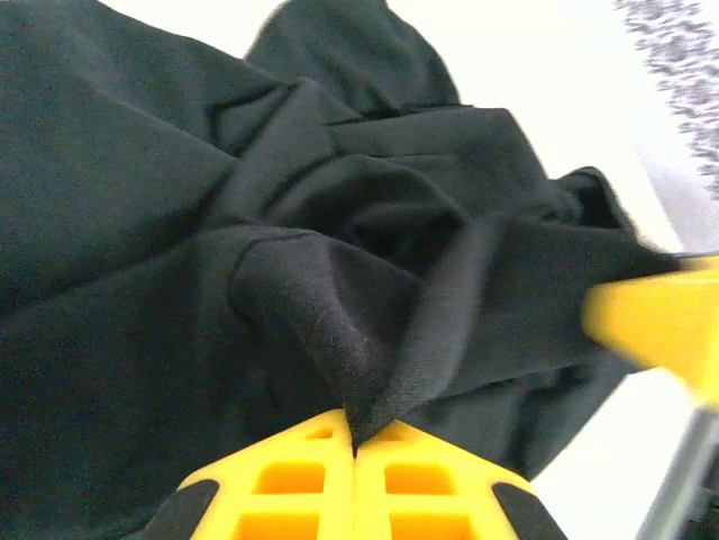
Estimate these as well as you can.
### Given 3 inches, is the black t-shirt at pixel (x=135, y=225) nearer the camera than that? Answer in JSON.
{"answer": false}

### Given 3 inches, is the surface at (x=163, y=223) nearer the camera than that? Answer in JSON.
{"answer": false}

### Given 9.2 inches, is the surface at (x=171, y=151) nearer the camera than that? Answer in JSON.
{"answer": true}

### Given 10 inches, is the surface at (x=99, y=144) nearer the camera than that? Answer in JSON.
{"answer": true}

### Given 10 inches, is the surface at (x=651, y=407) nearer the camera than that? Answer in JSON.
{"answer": false}

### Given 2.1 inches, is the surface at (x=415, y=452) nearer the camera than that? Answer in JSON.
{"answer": false}

